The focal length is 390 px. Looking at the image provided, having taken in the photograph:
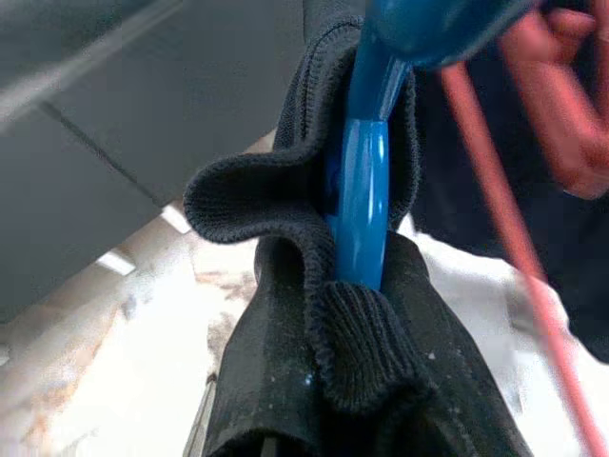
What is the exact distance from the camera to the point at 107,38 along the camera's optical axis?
21.07 inches

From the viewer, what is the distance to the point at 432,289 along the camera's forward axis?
0.072m

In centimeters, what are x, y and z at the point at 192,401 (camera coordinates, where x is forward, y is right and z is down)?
(82.9, -24.7, 37.3)

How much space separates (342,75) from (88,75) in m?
0.602

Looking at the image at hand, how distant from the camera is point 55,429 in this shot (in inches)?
34.66

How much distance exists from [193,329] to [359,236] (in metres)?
0.907

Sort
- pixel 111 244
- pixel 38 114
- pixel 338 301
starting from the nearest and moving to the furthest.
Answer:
1. pixel 338 301
2. pixel 38 114
3. pixel 111 244

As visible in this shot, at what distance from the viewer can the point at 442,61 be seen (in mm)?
63

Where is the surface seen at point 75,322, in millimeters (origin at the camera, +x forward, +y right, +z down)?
(995, -601, 243)

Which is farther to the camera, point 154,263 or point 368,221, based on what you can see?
point 154,263

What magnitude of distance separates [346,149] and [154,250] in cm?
104.8

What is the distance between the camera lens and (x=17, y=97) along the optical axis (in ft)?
1.728

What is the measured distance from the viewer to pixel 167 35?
56.5 cm

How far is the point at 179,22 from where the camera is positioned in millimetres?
561

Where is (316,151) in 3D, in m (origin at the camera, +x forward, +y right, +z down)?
(0.076, 0.002, -0.015)

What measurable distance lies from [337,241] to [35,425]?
3.736 ft

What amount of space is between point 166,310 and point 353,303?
96.8 centimetres

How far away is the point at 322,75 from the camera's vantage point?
0.074 meters

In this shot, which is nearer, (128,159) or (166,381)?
(128,159)

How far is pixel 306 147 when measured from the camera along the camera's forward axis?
0.247 feet

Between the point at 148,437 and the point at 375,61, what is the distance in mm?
955

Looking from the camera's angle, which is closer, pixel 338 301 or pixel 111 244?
pixel 338 301

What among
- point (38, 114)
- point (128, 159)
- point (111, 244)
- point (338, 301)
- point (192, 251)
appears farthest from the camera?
point (192, 251)
